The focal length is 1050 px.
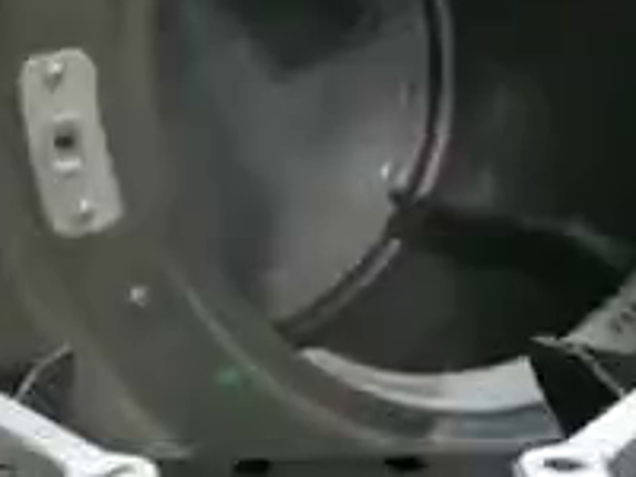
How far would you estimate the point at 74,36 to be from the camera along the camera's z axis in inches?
19.44

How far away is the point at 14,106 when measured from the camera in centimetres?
48.7

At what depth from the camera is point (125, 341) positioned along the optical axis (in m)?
0.530

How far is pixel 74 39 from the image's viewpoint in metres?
0.494

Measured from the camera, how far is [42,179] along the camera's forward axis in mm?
499

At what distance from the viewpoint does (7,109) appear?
0.487 meters

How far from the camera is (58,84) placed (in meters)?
0.494
